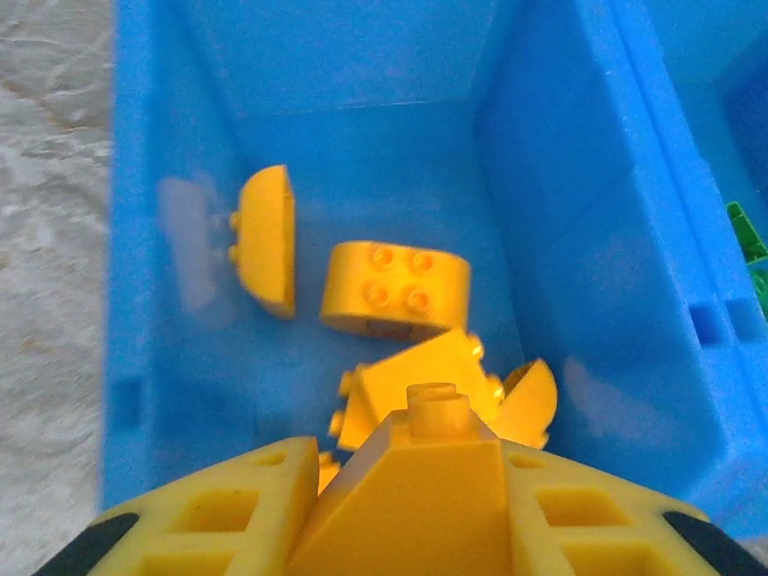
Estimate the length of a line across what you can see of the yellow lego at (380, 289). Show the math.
True size ≈ 6.0 cm
Opposite edges: (327, 283), (468, 301)
Size in pixels = √((468 − 327)² + (301 − 283)²) = 142 px
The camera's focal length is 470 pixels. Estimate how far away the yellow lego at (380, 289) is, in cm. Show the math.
Distance from the camera = focal length × true size ÷ size in pixels = 470 × 6.0 ÷ 142 = 19.9 cm
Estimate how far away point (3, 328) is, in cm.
21.6
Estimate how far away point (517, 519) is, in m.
0.064
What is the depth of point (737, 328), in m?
0.119
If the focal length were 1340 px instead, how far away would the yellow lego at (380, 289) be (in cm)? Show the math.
Distance from the camera = focal length × true size ÷ size in pixels = 1340 × 6.0 ÷ 142 = 56.6 cm
